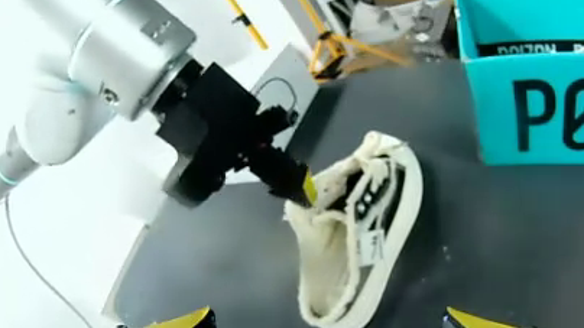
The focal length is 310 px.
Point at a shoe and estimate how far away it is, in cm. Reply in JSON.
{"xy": [353, 233], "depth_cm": 29.1}
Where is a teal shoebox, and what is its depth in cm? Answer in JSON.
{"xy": [552, 97], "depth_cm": 23.5}
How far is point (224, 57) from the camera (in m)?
1.803
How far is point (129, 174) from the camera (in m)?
1.360
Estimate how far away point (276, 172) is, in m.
0.299
